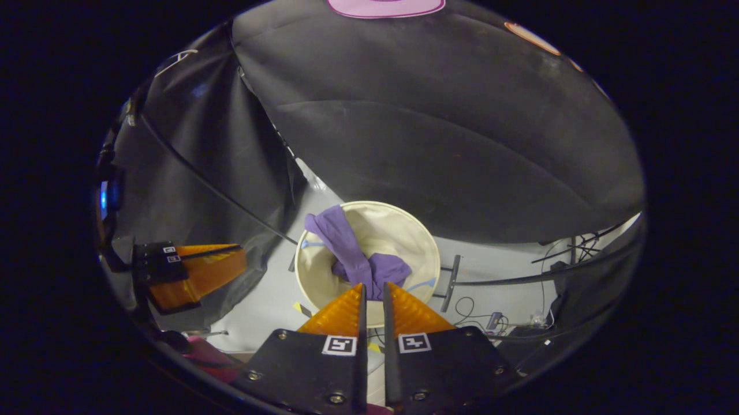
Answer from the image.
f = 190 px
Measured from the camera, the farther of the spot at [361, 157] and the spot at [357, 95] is the spot at [361, 157].
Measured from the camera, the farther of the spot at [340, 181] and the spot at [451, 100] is the spot at [340, 181].
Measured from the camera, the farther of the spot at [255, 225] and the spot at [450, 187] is the spot at [255, 225].
